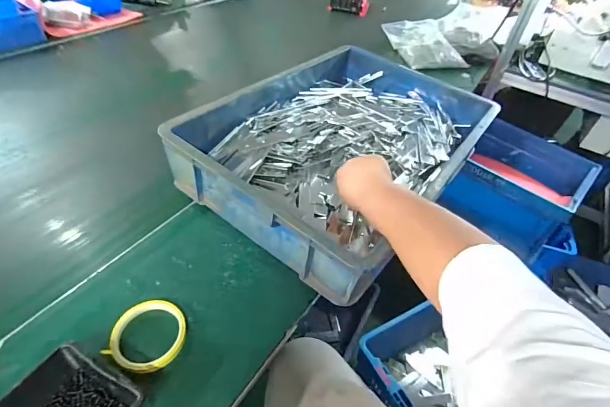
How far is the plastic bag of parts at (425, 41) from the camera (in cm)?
131.1
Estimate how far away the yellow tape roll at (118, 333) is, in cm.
47.8
